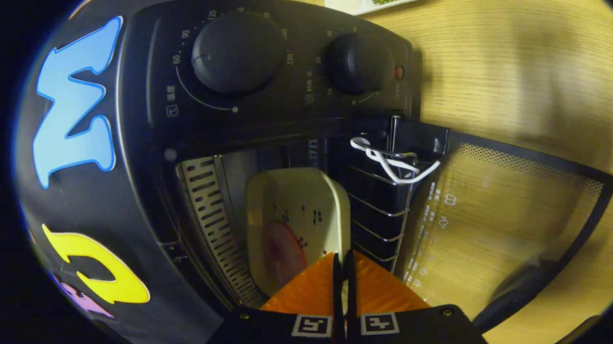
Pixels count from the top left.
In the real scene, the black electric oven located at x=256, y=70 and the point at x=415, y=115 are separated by 13.5 cm, point to point.
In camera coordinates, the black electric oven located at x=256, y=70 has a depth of 6.6 cm.
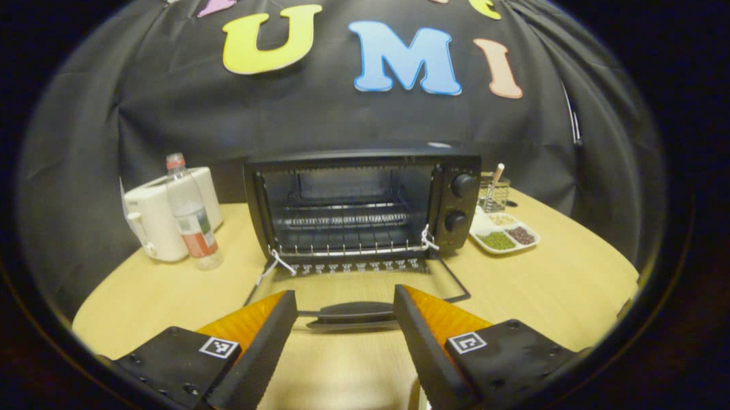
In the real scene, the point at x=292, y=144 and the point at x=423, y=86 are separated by 45.2 cm, point to point.
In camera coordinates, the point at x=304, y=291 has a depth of 30.2 cm.
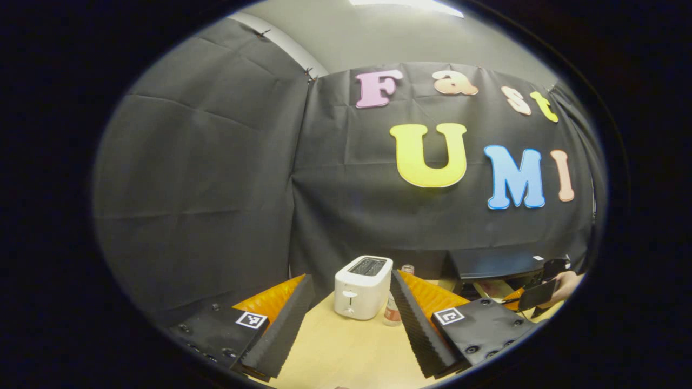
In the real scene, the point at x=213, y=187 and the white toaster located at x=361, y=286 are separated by 60.3 cm, point to point.
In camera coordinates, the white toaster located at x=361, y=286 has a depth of 38.1 cm.
